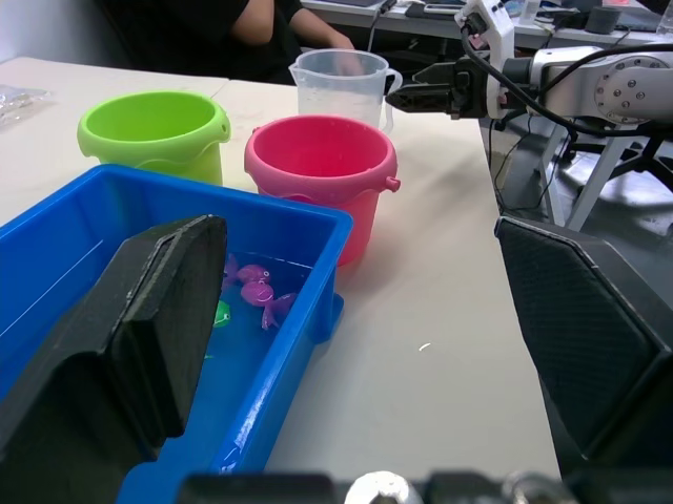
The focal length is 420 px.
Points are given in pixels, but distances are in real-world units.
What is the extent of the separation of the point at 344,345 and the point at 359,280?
6.4 cm

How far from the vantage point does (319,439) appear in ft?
0.706

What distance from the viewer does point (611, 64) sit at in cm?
31.9

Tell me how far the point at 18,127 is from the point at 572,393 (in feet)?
2.067

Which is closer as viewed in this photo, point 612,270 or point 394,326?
point 612,270

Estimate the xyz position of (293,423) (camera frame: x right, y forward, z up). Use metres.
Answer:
(-0.022, 0.220, -0.090)

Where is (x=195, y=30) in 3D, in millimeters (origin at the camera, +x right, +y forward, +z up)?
(-277, 816, 441)

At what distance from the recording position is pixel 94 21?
817 mm

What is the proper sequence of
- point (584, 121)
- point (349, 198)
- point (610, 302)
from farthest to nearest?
point (584, 121), point (349, 198), point (610, 302)

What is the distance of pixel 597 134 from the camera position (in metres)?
0.356

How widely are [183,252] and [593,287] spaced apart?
66mm

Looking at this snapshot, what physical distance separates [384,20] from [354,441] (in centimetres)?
107.3

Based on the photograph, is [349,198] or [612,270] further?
[349,198]

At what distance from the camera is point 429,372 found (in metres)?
0.255

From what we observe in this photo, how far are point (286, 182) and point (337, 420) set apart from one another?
0.144m

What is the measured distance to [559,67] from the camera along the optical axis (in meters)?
0.341

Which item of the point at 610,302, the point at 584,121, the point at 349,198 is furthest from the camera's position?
the point at 584,121

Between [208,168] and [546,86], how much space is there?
28.9 cm

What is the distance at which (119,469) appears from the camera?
6.2cm

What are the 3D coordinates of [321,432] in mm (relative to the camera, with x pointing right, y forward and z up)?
(-7, 218, -94)

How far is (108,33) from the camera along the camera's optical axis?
0.843 m

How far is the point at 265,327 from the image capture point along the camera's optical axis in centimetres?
26.7
